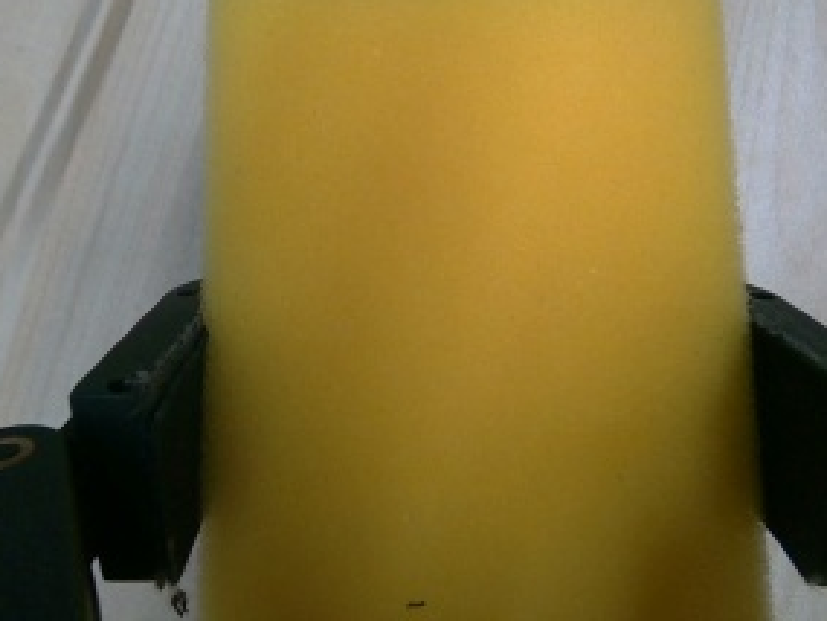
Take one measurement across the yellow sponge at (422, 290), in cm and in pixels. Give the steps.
True size ≈ 6.8 cm
Edges: (207, 293), (744, 288)
Apparent size = √((744 − 207)² + (293 − 288)²) = 537 px
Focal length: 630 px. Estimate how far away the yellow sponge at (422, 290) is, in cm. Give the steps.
Depth = focal length × true size ÷ apparent size = 630 × 6.8 ÷ 537 = 8.0 cm
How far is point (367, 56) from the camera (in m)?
0.08
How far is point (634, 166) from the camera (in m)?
0.08
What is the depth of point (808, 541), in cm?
7.1
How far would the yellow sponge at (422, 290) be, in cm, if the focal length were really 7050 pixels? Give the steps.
Depth = focal length × true size ÷ apparent size = 7050 × 6.8 ÷ 537 = 89.3 cm
